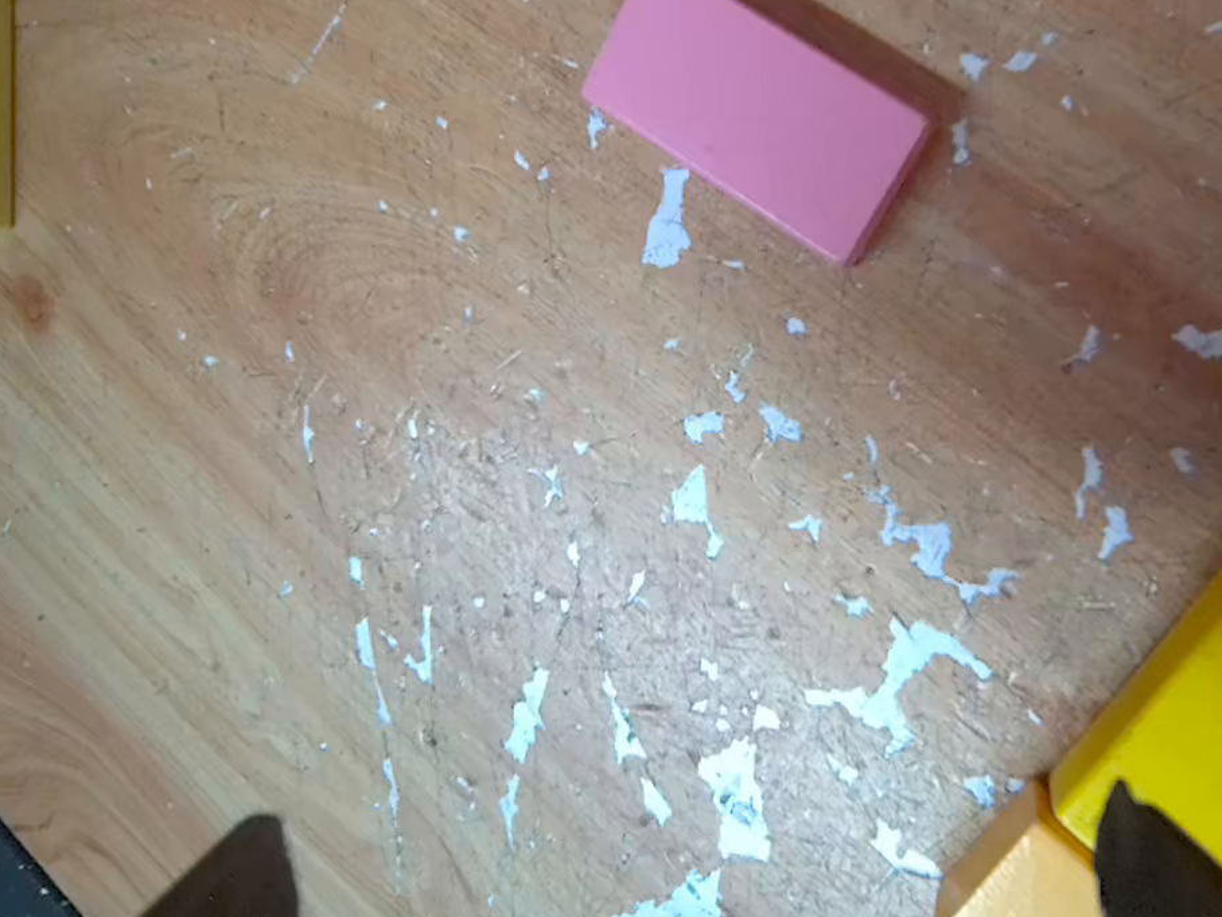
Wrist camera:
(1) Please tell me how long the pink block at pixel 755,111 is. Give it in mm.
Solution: Probably 60 millimeters.
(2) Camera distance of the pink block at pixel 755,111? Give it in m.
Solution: The pink block at pixel 755,111 sits about 0.165 meters away.
